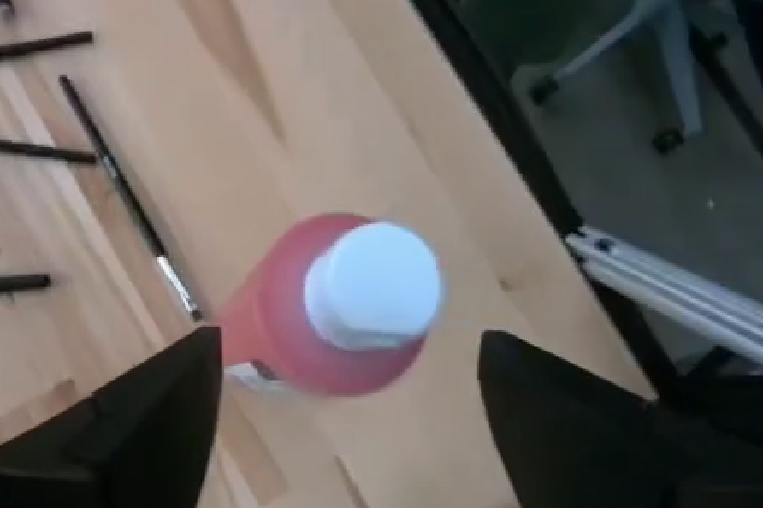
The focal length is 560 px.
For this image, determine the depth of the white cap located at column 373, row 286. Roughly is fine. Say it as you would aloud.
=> five inches
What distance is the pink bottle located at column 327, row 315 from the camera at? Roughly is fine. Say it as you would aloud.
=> five inches
